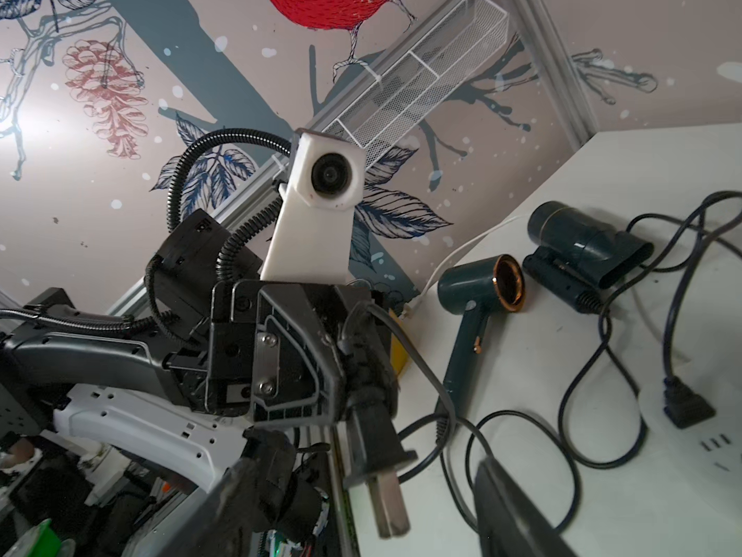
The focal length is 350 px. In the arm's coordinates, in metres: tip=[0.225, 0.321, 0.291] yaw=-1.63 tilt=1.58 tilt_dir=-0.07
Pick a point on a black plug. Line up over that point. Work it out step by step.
Black plug: at (373, 437)
Spot straight below the gripper: (384, 492)
Offset right in the picture ≈ 0.001 m
Offset up in the picture ≈ 0.012 m
Picture right, in the arm's axes = (cos(yaw), sin(yaw)) = (cos(-1.63), sin(-1.63)) = (-0.059, -0.998)
Picture up, in the arm's axes = (-sin(yaw), cos(yaw)) = (0.998, -0.059)
Move = offset right × picture right + offset up × picture up = 0.001 × (-0.059, -0.998) + 0.012 × (0.998, -0.059) = (0.012, -0.002) m
Goal = tip + move = (0.225, 0.321) + (0.012, -0.002) = (0.237, 0.319) m
Length of the move = √(0.012² + (-0.002)²) = 0.012 m
Lined up to begin with (within 0.02 m)? 0.012 < 0.02, so yes
